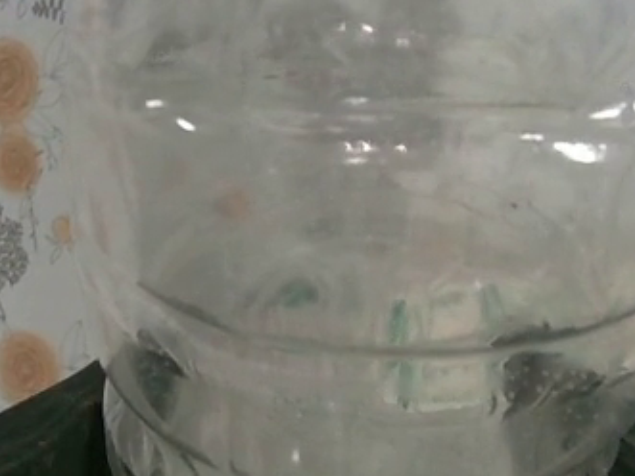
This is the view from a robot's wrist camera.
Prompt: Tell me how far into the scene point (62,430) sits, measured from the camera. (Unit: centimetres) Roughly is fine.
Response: About 9 centimetres.

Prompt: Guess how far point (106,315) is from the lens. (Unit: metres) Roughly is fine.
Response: About 0.36 metres.

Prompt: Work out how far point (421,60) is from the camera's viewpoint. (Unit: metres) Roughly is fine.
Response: About 0.31 metres.

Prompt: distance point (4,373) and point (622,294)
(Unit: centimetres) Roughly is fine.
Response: About 30 centimetres.

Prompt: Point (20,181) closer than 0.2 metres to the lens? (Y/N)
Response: N.

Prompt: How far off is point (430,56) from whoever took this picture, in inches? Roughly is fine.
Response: About 12 inches.

